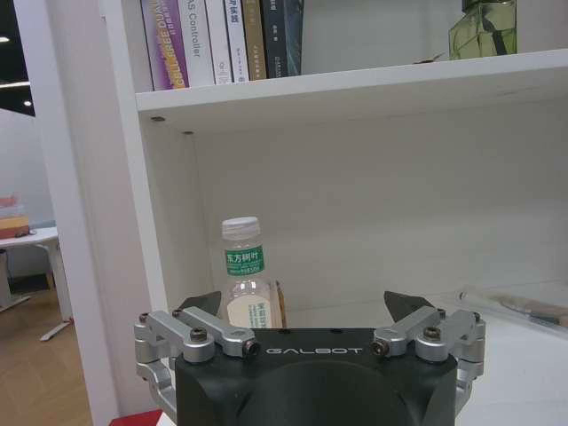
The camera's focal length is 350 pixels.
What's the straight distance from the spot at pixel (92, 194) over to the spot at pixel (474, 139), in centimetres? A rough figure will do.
roughly 68 cm
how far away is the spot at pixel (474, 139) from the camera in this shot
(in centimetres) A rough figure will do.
roughly 61 cm
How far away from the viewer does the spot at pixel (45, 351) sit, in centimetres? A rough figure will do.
roughly 224 cm
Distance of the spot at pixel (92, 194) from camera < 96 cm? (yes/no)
yes
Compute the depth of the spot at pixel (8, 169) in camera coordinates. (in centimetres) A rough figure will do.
roughly 385 cm
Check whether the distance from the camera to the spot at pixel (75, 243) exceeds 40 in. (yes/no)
no
